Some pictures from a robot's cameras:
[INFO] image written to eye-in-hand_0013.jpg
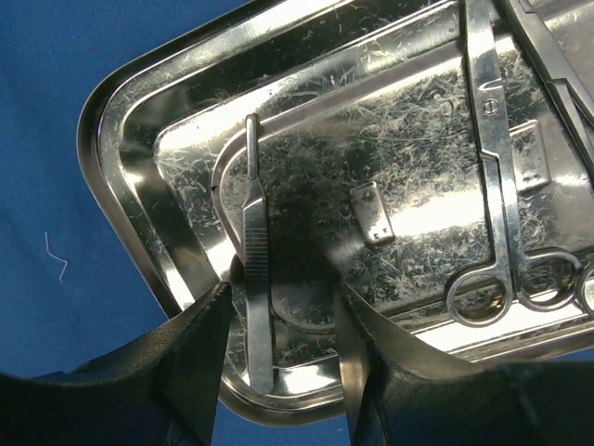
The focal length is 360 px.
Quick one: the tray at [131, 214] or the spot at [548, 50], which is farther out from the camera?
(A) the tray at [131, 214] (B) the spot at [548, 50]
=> (A)
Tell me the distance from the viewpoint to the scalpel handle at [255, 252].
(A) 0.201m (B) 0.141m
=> (B)
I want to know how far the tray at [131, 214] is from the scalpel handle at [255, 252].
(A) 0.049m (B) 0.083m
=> (A)
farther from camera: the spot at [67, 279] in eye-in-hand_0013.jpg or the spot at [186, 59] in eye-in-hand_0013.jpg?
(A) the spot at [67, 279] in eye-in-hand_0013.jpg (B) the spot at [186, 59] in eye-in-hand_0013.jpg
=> (A)
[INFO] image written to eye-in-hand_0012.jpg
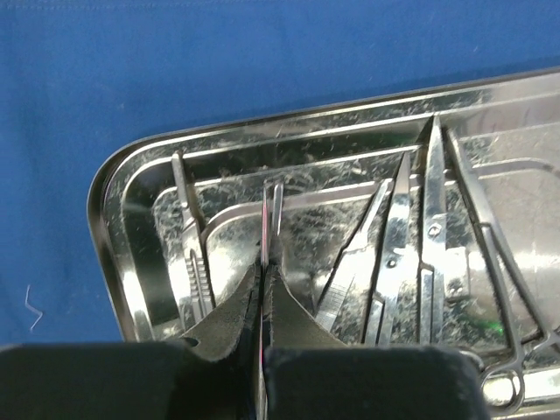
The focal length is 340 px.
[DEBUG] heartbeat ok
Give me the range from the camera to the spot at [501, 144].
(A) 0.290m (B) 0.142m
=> (B)
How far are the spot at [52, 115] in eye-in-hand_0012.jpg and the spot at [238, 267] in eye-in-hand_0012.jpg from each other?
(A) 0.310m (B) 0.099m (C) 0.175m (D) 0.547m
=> (B)
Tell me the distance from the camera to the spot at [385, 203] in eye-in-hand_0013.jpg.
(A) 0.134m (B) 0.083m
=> (A)
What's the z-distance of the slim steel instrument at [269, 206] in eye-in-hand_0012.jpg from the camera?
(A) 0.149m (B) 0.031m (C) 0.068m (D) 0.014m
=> (A)
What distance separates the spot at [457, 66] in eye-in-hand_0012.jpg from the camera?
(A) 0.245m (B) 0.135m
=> (B)
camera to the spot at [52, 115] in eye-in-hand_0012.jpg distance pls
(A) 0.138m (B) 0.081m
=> (A)
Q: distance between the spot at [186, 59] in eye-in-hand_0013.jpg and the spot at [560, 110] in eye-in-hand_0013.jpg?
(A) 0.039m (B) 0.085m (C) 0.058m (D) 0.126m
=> (D)
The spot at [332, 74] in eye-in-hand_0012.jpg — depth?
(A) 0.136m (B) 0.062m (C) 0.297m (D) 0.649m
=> (A)
